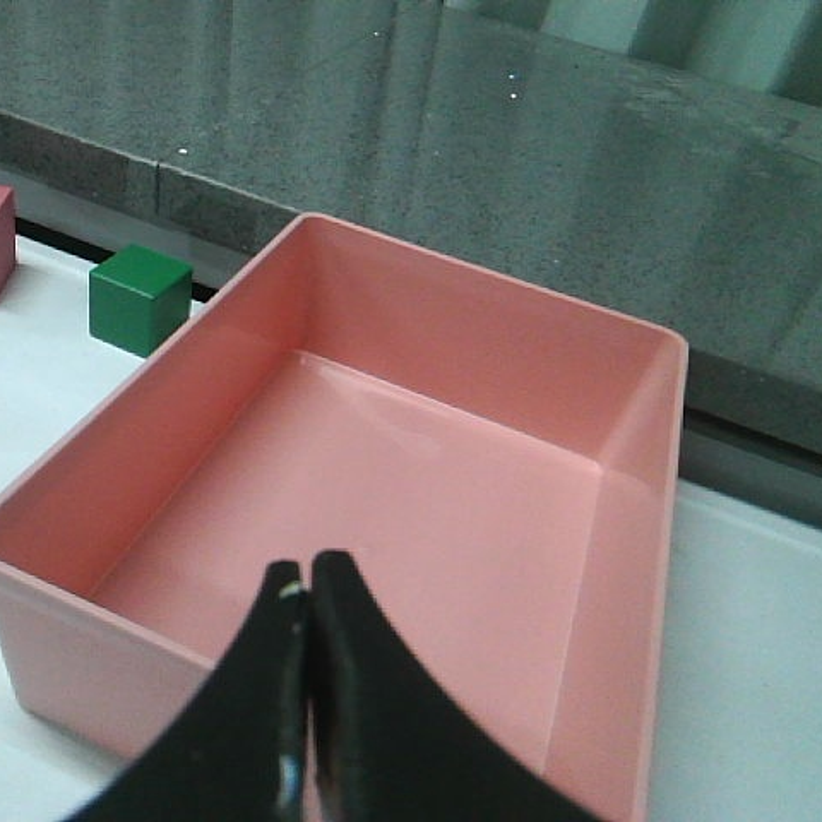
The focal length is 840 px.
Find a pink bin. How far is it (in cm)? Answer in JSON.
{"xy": [379, 398], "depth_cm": 55.5}
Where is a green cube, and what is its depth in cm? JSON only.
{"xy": [139, 291], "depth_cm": 52.8}
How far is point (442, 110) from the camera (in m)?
0.749
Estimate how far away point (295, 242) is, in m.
0.516
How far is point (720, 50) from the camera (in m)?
1.011
